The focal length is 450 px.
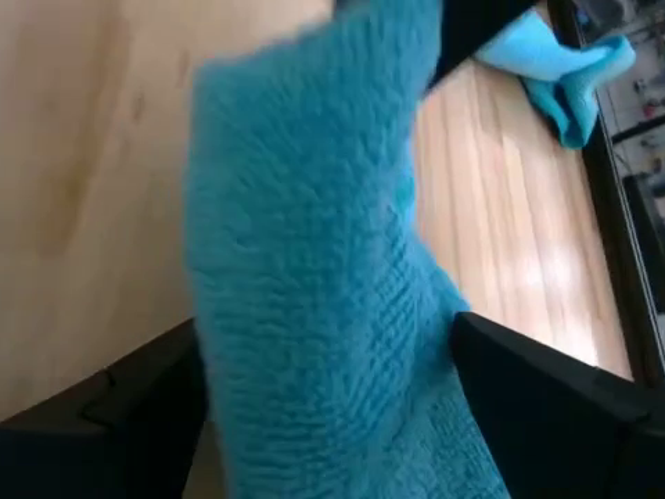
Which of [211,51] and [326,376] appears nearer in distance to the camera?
[326,376]

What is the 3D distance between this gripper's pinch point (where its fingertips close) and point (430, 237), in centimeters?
10.3

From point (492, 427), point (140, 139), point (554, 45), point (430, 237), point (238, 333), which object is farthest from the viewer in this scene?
point (554, 45)

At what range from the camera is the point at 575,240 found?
0.337 metres

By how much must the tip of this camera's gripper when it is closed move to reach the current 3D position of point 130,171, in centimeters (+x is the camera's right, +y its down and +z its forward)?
(-5.4, -3.9, 0.1)

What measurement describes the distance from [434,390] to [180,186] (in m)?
0.083

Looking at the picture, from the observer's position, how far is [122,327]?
0.327ft

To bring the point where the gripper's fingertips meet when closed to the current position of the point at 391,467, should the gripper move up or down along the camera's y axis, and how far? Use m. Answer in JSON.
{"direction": "down", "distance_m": 0.024}

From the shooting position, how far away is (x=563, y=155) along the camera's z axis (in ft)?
1.217

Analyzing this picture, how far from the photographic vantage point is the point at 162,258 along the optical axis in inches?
4.38

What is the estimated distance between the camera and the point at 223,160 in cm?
6.4

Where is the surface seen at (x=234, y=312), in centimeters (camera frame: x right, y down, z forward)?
(-1.5, 0.9, 6.7)

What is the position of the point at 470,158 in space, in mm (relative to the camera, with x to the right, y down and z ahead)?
(75, -50, 252)

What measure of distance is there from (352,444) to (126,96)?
0.334 ft

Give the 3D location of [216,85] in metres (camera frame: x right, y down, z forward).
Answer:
(-0.017, -0.024, 0.064)

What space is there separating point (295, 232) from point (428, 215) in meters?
0.148

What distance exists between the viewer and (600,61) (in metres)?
0.346

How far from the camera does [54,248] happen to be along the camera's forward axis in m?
0.094

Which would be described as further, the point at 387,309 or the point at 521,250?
the point at 521,250

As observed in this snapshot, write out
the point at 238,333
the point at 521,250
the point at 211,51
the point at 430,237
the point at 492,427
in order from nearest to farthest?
the point at 238,333, the point at 492,427, the point at 211,51, the point at 430,237, the point at 521,250

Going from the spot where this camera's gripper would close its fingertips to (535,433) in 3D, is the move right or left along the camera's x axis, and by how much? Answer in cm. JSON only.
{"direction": "right", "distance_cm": 3.3}

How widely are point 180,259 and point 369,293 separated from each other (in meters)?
0.060

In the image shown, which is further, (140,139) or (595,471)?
(140,139)

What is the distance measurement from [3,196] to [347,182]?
75 millimetres

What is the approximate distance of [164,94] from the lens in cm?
12.4

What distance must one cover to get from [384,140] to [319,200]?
0.013m

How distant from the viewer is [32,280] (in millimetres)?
89
